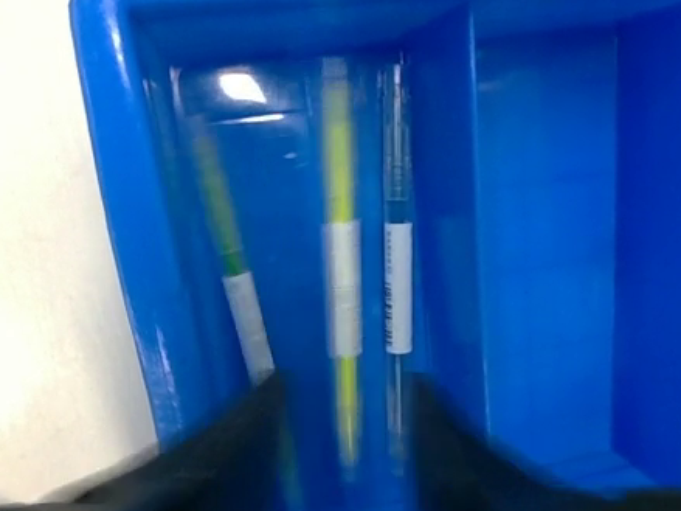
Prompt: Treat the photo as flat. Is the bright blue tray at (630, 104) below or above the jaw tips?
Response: above

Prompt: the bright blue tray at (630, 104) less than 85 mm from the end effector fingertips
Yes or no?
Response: no

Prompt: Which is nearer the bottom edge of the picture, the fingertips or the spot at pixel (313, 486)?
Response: the spot at pixel (313, 486)

